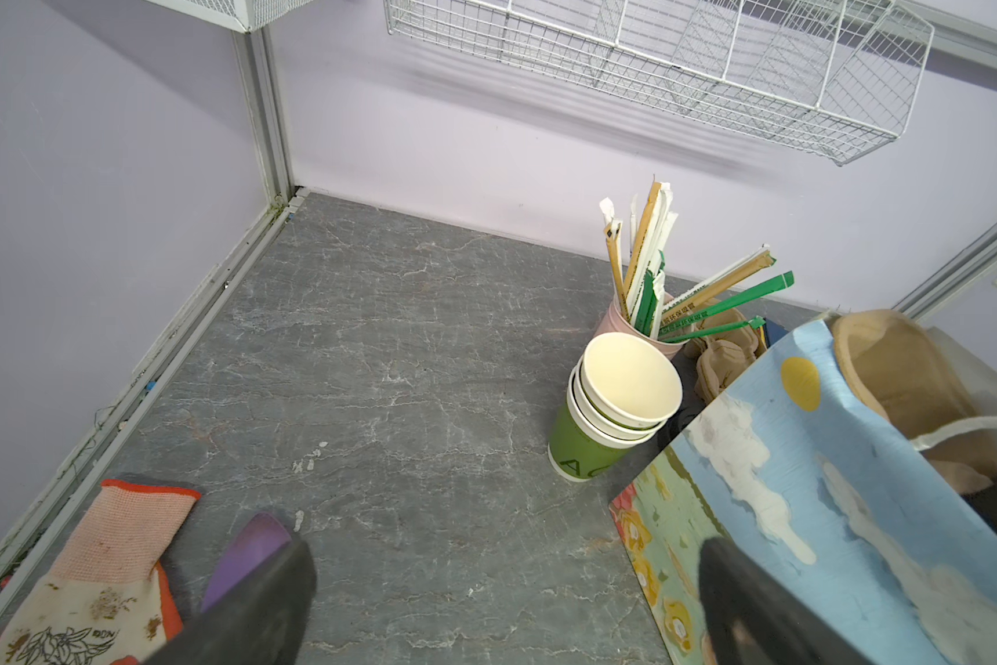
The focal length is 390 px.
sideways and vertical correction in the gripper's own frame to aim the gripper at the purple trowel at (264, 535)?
To center the purple trowel at (264, 535) on the tool axis, the gripper moves 18.7 cm left and 18.5 cm down.
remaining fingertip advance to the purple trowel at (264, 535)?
The fingertips would come level with the purple trowel at (264, 535) after a forward move of 16.0 cm.
